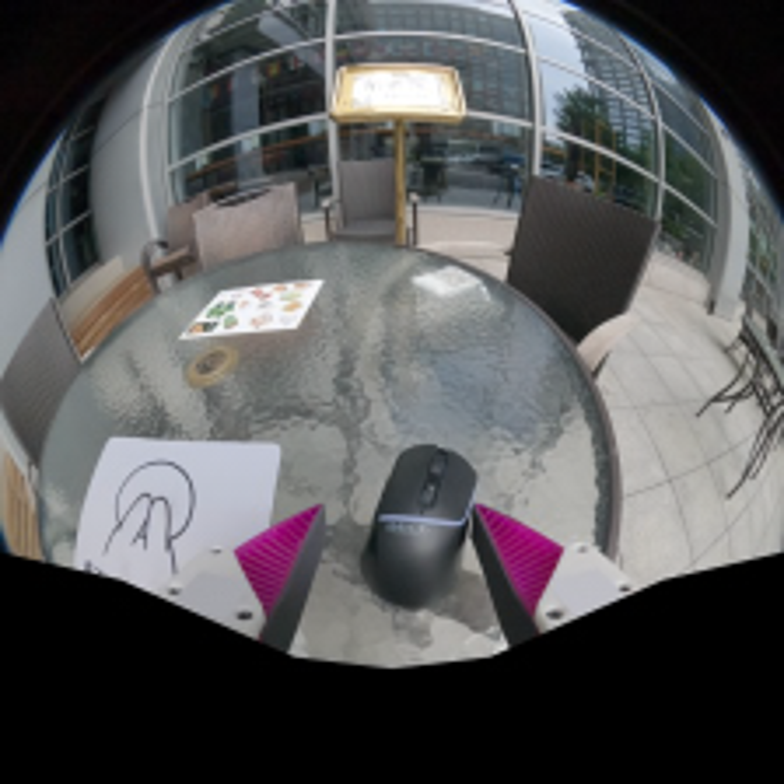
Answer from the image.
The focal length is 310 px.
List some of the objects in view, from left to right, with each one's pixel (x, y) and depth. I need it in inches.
1. dark wicker chair: [180, 236], 84.6 in
2. dark wicker chair: [239, 225], 42.4 in
3. sticker sheet: [267, 306], 17.2 in
4. dark wicker chair: [365, 187], 79.4 in
5. black metal chair: [432, 169], 89.9 in
6. black metal chair: [509, 176], 87.4 in
7. dark wicker chair: [582, 257], 30.7 in

